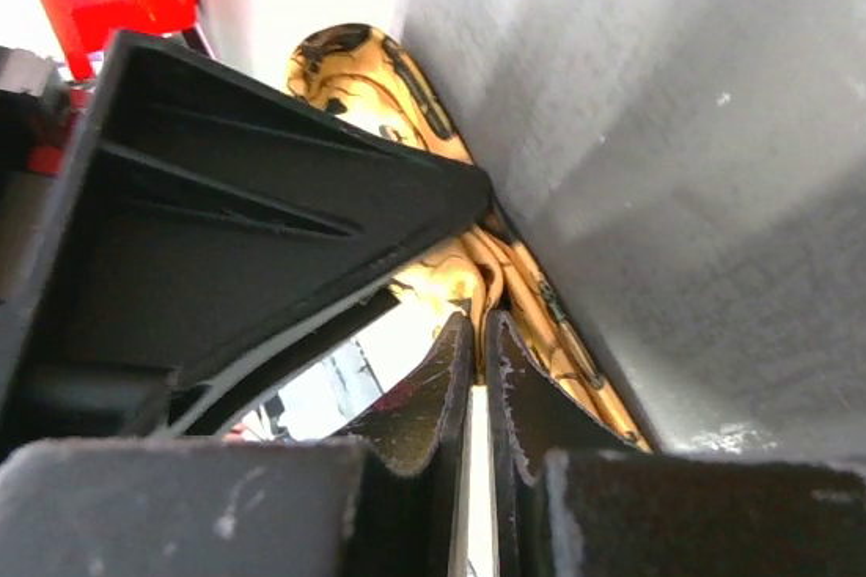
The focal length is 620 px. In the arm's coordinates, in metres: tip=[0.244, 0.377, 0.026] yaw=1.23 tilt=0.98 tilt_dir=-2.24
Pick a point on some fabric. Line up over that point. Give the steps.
Fabric: pixel (352, 73)
Spot straight below the gripper: (524, 303)
Offset right in the image ≈ -0.051 m
Offset up in the image ≈ 0.048 m
Image right, in the arm's axes = (cos(yaw), sin(yaw)) = (cos(1.23), sin(1.23)) = (0.334, 0.942)
Image up, in the arm's axes = (-sin(yaw), cos(yaw)) = (-0.942, 0.334)
Move = offset right · image right + offset up · image up = -0.051 · (0.334, 0.942) + 0.048 · (-0.942, 0.334) = (-0.062, -0.032) m
Target = tip + move = (0.244, 0.377) + (-0.062, -0.032) = (0.182, 0.345) m
Distance to move = √((-0.062)² + (-0.032)²) = 0.070 m
Lined up before moving (within 0.02 m)? 0.070 ≥ 0.02, so no
